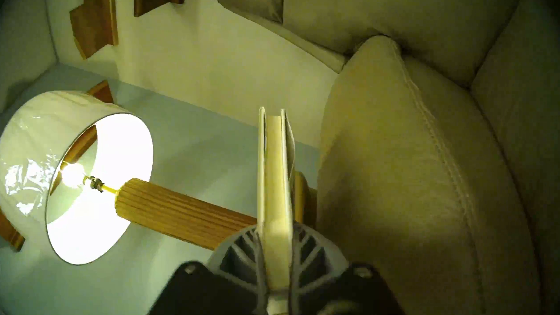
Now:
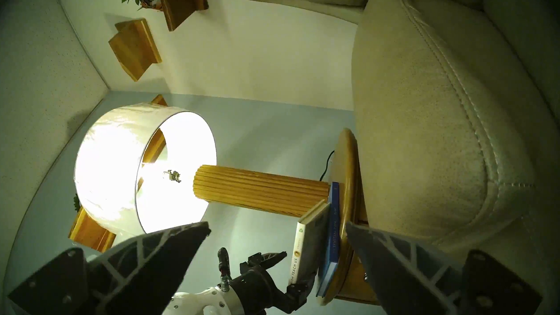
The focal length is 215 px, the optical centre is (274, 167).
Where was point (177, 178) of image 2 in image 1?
[99, 187]
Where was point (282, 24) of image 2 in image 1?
[255, 44]
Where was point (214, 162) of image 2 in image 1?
[147, 178]
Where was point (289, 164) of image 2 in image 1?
[232, 187]
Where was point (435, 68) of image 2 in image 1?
[447, 194]
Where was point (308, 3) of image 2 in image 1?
[289, 33]
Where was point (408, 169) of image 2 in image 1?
hidden
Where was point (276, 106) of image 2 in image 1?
[230, 122]
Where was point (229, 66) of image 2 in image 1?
[189, 69]
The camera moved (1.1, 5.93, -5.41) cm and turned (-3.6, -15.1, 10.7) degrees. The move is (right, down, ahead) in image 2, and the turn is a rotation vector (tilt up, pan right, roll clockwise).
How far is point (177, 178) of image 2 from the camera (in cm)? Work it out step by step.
Same point in image 1: (99, 187)
Lens distortion: too large to triangulate
Estimated depth ≈ 73.3 cm
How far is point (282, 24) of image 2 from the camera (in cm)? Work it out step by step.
Same point in image 1: (255, 44)
Lens distortion: too large to triangulate
Estimated depth ≈ 100.8 cm
